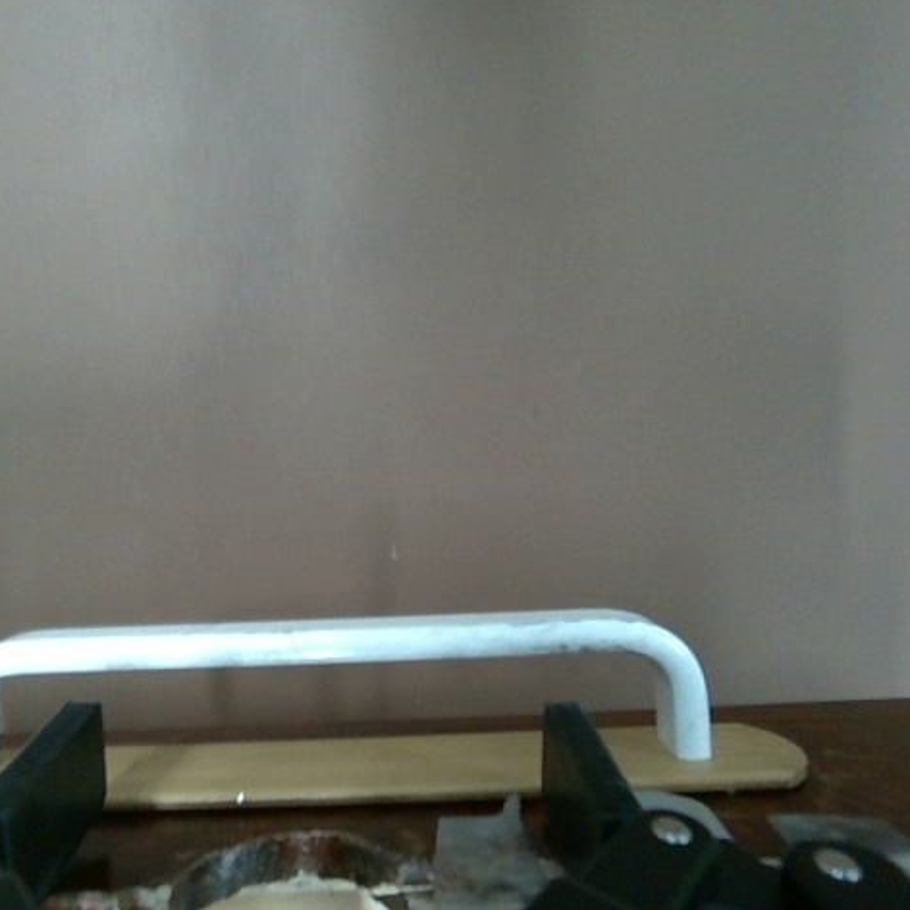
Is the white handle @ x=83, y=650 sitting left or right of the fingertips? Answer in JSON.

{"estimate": "left"}

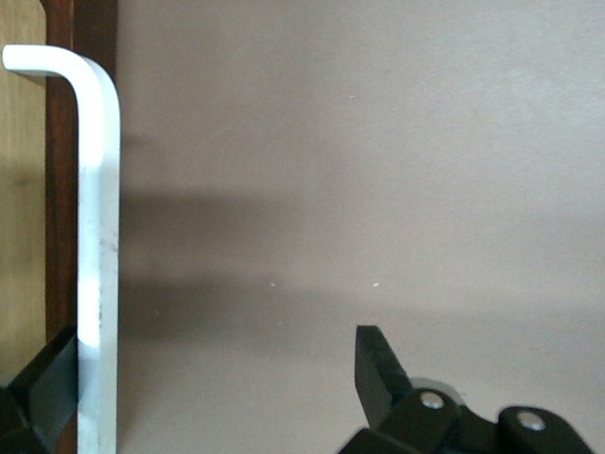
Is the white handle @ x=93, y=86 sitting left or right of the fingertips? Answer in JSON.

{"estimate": "left"}

